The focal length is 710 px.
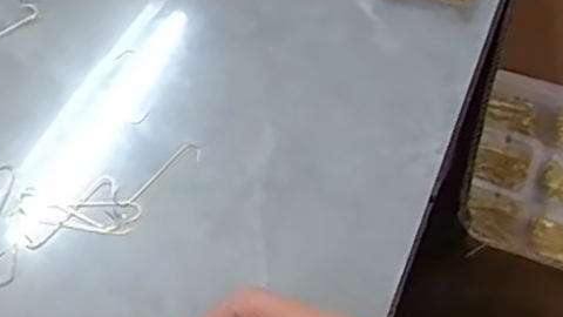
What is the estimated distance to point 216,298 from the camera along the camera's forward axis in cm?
39.5

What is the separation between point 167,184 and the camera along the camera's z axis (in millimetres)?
428

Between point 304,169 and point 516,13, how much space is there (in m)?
0.417

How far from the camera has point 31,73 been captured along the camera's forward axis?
1.529 feet

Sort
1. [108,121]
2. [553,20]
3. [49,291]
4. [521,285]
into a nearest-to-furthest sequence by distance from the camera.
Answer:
[49,291]
[108,121]
[521,285]
[553,20]

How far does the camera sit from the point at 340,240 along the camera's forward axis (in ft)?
1.393

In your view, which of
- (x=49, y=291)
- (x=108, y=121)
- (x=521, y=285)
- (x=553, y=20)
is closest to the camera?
(x=49, y=291)

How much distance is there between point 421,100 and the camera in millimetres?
496

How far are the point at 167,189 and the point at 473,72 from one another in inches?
9.47

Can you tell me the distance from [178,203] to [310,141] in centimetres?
9.7

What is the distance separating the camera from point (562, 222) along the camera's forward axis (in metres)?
0.754

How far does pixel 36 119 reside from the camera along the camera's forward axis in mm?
446

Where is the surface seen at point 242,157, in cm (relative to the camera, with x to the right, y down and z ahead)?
(-2.6, -0.1, 44.7)

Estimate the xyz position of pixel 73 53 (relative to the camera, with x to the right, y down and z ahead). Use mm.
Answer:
(-146, -74, 482)

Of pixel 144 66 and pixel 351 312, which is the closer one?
pixel 351 312

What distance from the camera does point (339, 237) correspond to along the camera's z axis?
42.5 cm

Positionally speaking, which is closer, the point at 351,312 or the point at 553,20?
the point at 351,312

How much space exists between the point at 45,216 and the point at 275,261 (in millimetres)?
137

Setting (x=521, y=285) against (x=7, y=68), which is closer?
(x=7, y=68)

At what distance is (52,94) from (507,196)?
49.9 centimetres

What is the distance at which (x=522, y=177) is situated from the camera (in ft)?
2.555

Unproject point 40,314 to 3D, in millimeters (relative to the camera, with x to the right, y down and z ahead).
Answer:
(-130, 84, 374)

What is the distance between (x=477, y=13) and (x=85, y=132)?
1.007 ft
